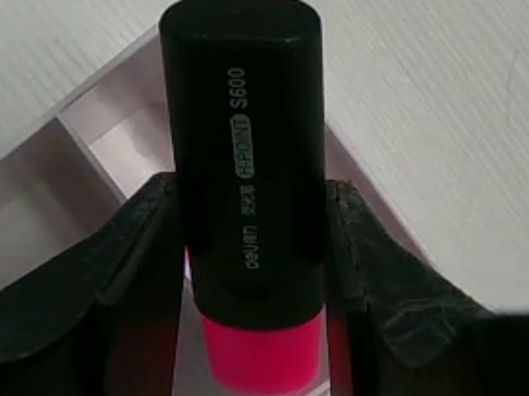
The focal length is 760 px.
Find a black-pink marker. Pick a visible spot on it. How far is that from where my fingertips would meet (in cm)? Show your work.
Where the fingertips would meet: pixel (255, 195), depth ≈ 14.9 cm
Black-pink marker: pixel (244, 55), depth ≈ 11.7 cm
Forward = object depth − fingertip depth = 11.7 − 14.9 = -3.2 cm
Right of the fingertips ≈ -0.1 cm
Down from the fingertips ≈ -2.5 cm
Distance = √(forward² + right² + down²) = √((-3.2)² + (-0.1)² + (-2.5)²) = 4.1 cm
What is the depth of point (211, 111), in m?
0.123
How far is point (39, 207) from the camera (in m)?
0.283
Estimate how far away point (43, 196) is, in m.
0.284
